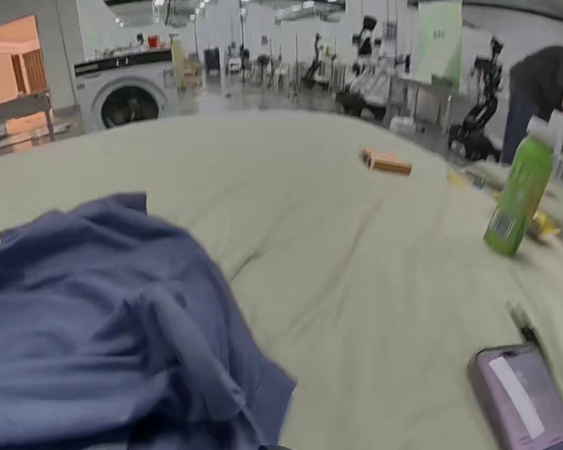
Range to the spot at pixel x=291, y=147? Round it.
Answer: 0.64 m
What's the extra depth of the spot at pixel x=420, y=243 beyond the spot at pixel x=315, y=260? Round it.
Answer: 0.06 m
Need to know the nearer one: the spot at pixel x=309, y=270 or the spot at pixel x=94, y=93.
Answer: The spot at pixel x=309, y=270
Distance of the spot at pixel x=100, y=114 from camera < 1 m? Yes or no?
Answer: No
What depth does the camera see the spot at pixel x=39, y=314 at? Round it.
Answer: 0.20 m
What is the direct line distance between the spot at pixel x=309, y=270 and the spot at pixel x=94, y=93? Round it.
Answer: 1.93 m
